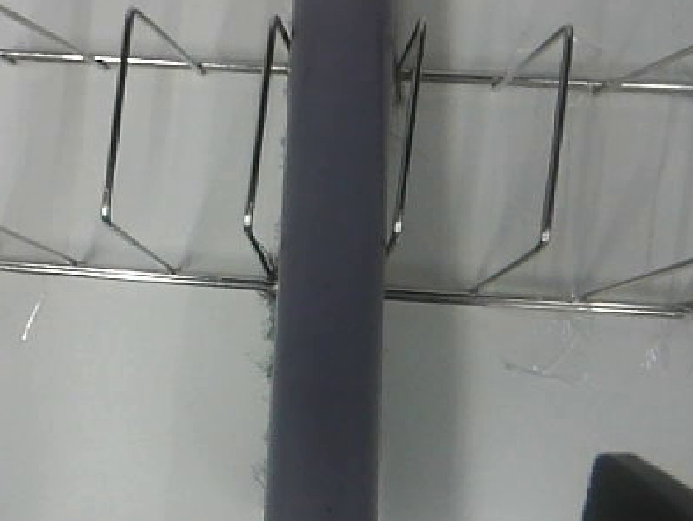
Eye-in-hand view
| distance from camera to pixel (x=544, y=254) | 33.4 centimetres. |
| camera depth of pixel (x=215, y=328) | 33.0 centimetres. |
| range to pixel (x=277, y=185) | 33.3 centimetres. |
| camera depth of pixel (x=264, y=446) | 32.8 centimetres. |
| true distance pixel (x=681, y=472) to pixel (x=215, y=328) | 17.7 centimetres. |
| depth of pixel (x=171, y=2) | 33.8 centimetres. |
